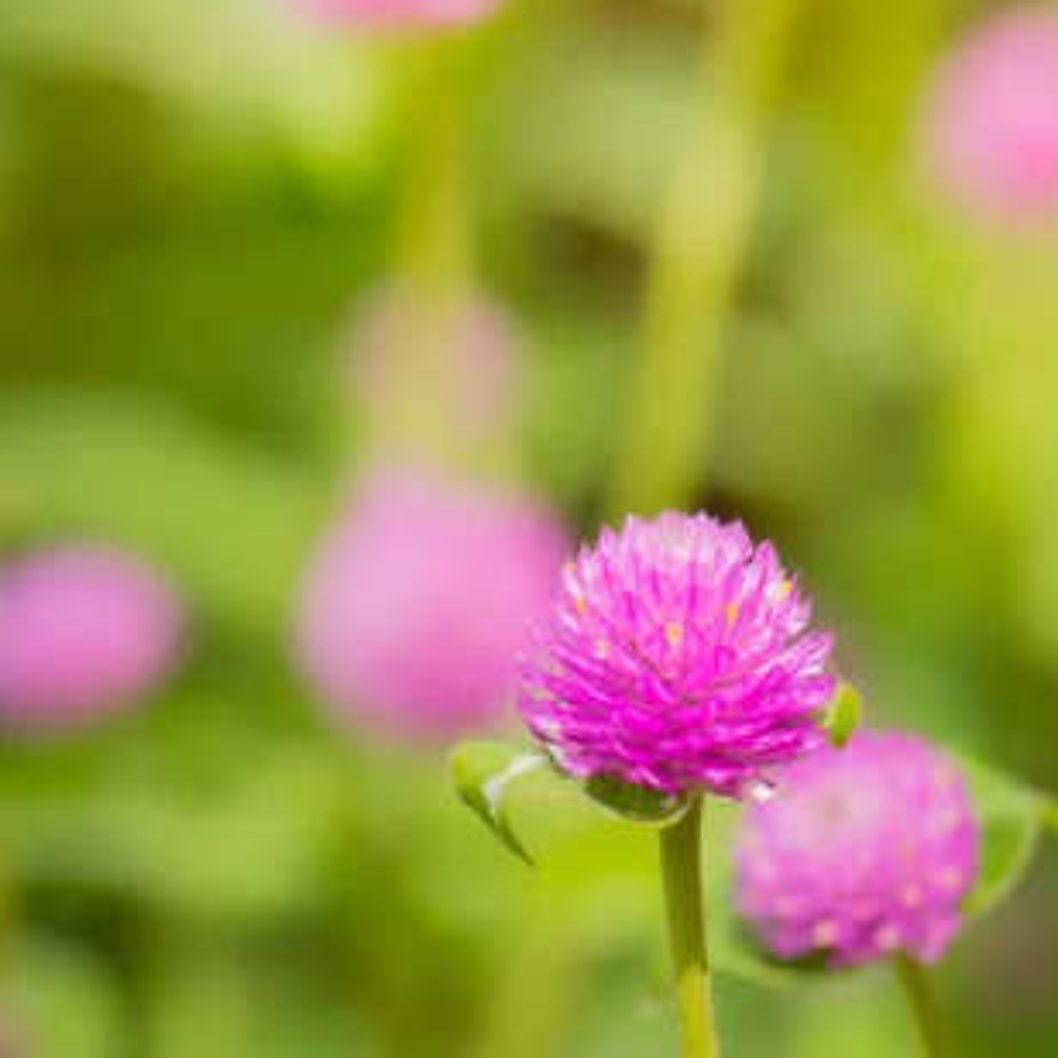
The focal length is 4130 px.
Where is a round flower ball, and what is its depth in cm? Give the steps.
Location: (678, 661)
Edge pixels: (527, 654), (829, 671)
Size in the image = sqrt((829 - 527)**2 + (671 - 654)**2) = 302 px
Actual size ~ 2.2 cm
Depth = focal length * actual size / size in the image = 4130 * 2.2 / 302 = 30.1 cm
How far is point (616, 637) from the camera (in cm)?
29.6
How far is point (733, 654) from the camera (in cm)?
29.6
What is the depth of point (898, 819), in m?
0.334
